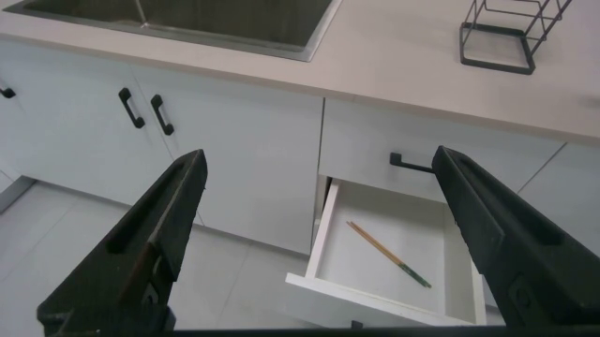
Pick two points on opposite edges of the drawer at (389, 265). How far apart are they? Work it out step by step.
Real size ~ 33.4 cm
Opposite edges: (312, 249), (482, 286)
Size in the image = sqrt((482 - 312)**2 + (286 - 249)**2) = 174 px
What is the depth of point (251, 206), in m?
0.84
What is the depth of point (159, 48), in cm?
52.9
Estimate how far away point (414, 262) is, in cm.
72.5
